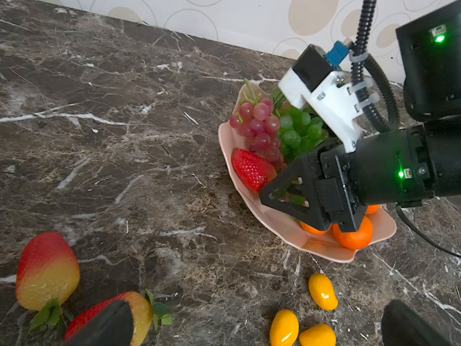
**Question:** Please estimate the fingertips' distance from the loose strawberries at (47, 271). (in cm)
**Answer:** Around 19.0 centimetres.

